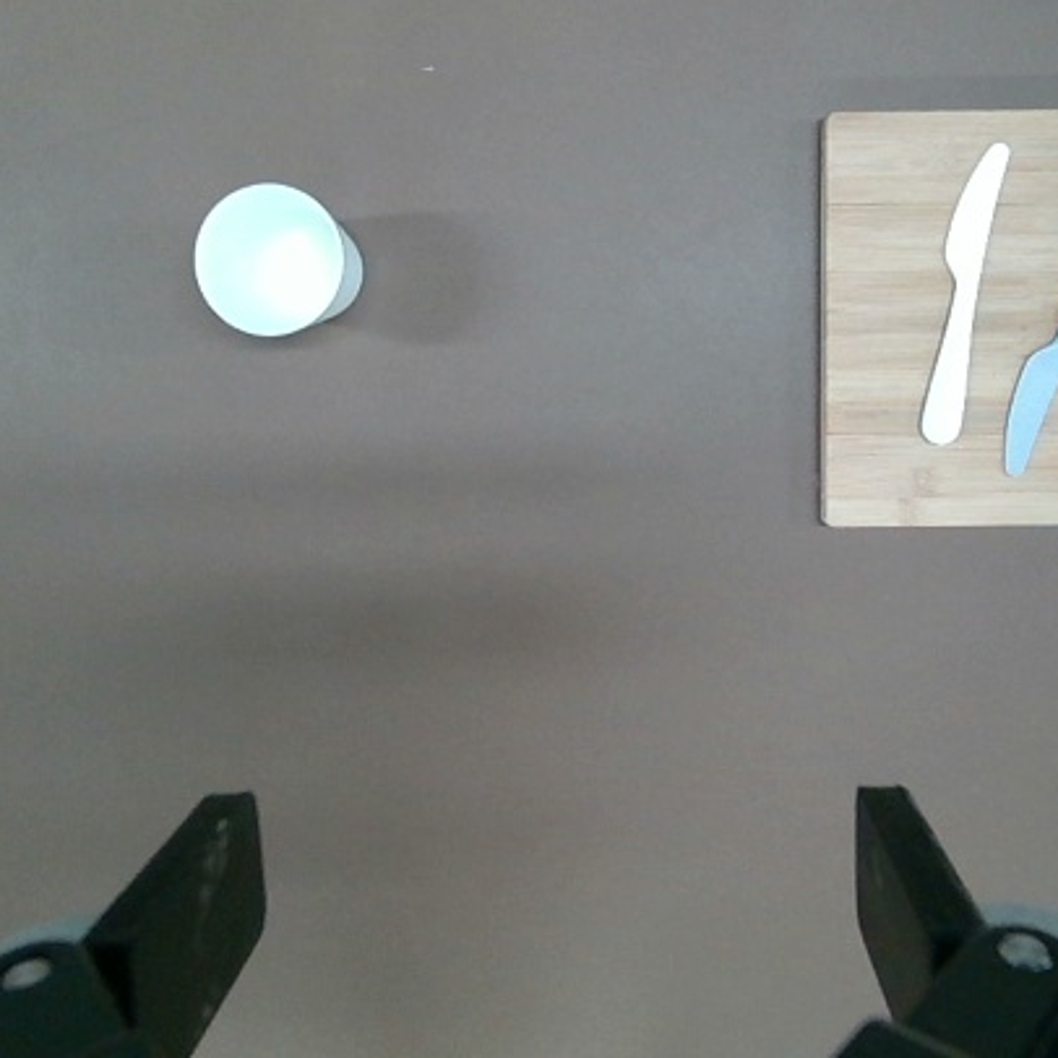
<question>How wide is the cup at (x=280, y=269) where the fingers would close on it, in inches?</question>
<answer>Around 3.2in across.</answer>
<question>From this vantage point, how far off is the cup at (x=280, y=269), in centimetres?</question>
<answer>I'd estimate 52.5cm.</answer>
